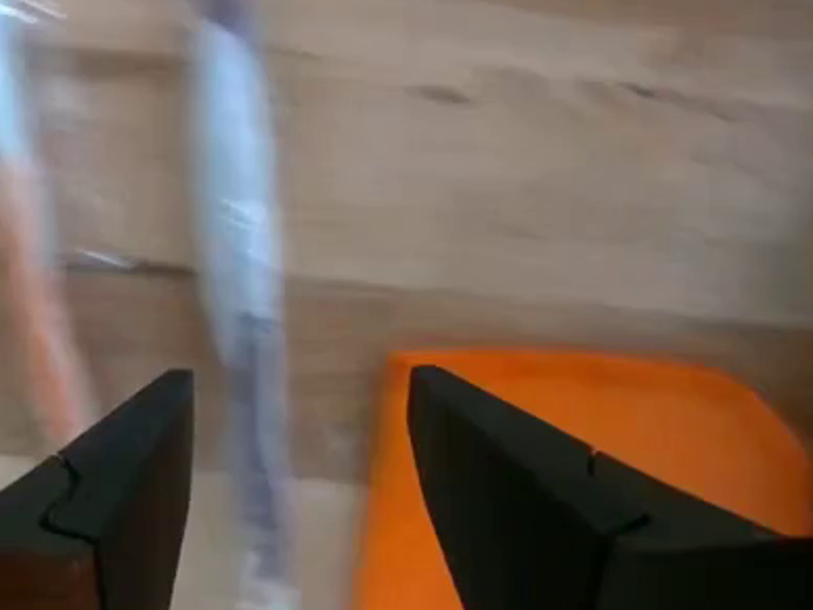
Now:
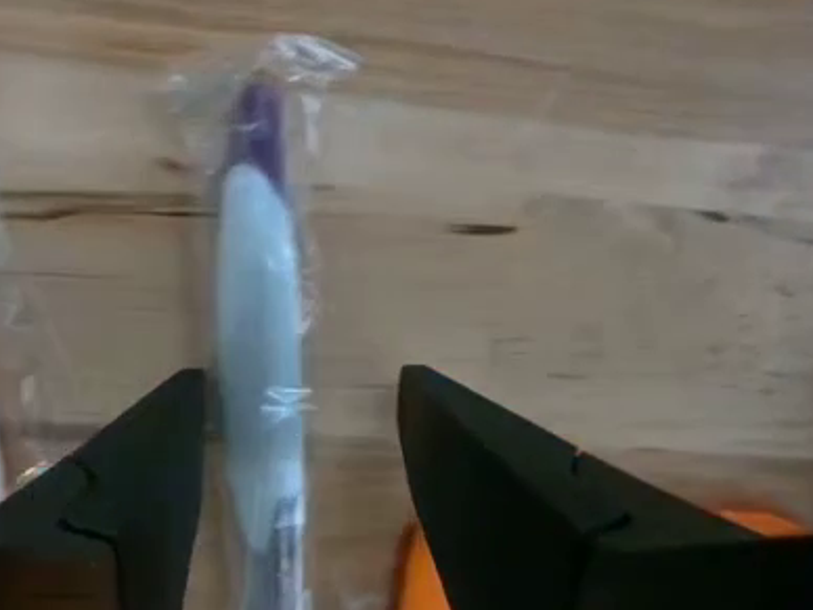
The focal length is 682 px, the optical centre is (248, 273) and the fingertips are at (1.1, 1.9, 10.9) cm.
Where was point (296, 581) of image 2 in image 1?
[275, 410]
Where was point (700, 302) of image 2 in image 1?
[632, 169]
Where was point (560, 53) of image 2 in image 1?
out of view
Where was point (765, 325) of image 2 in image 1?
[690, 193]
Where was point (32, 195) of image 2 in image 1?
[60, 56]
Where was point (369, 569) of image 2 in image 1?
[351, 408]
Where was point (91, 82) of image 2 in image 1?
out of view
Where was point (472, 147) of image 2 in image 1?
[427, 24]
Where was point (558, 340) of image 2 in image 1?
[509, 199]
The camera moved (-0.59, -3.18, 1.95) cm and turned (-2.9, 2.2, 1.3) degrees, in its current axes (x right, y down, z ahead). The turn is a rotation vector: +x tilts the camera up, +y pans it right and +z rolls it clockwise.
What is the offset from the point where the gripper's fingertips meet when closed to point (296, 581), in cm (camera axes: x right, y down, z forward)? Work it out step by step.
Match in image 1: (275, 410)
Lens distortion: small
Without the rotation = (275, 410) rotated by (2.9, -2.2, -1.3) degrees = (251, 374)
Disparity in y = 374 - 581 = -207 px
Pixels from centre = 374 - 273 = 101 px
Depth = (focal length * move down - pixels from centre * move ahead) / disparity = (682 * (-3.18) - 101 * 1.95) / (-207) = (-2168.76 - 196.95) / (-207) = -2365.71 / (-207) = 11.4 cm
Right of the camera = (x - centre x) * depth / focal length = (296 - 248) * 11.4 / 682 = 0.8 cm
Down from the camera = (y - centre y) * depth / focal length = (581 - 273) * 11.4 / 682 = 5.1 cm
Offset = (right, down, depth) - fingertips = (0.8, 5.1, 11.4) - (1.1, 1.9, 10.9) = (-0.3, 3.2, 0.5) cm
Between the fingers? no
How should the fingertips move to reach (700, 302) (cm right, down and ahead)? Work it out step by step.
Match in image 1: (632, 169)
Lens distortion: small
Without the rotation = (632, 169) rotated by (2.9, -2.2, -1.3) degrees = (599, 128)
Disparity in y = 128 - 302 = -174 px
Pixels from centre = 128 - 273 = -145 px
Depth = (focal length * move down - pixels from centre * move ahead) / disparity = (682 * (-3.18) - (-145) * 1.95) / (-174) = (-2168.76 - (-282.75)) / (-174) = -1886.01 / (-174) = 10.8 cm
Right of the camera = (x - centre x) * depth / focal length = (700 - 248) * 10.8 / 682 = 7.2 cm
Down from the camera = (y - centre y) * depth / focal length = (302 - 273) * 10.8 / 682 = 0.5 cm
Offset = (right, down, depth) - fingertips = (7.2, 0.5, 10.8) - (1.1, 1.9, 10.9) = (6.1, -1.4, -0.1) cm
Between the fingers? no
